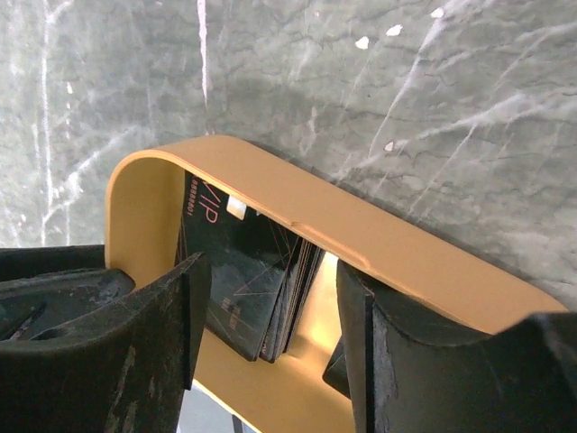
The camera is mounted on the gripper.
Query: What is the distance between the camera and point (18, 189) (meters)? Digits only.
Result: 0.297
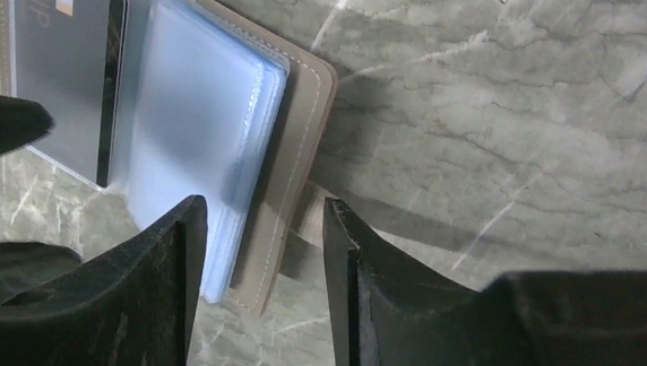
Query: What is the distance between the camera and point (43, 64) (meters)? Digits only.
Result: 0.187
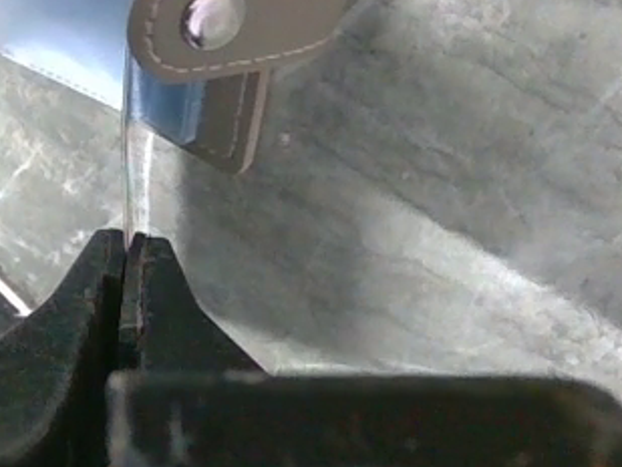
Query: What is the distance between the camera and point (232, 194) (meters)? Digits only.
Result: 0.187
